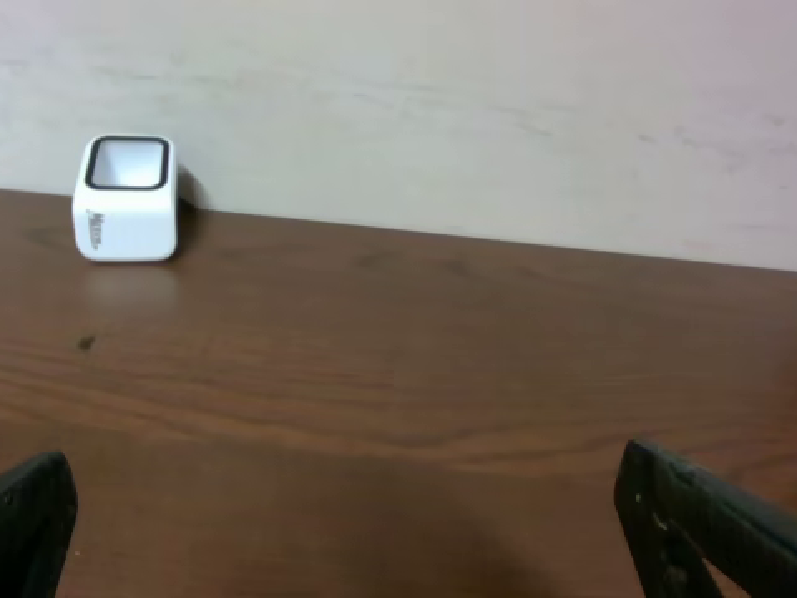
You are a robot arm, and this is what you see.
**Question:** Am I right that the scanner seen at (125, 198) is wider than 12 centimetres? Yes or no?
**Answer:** no

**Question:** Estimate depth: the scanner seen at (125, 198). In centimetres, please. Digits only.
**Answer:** 46.1

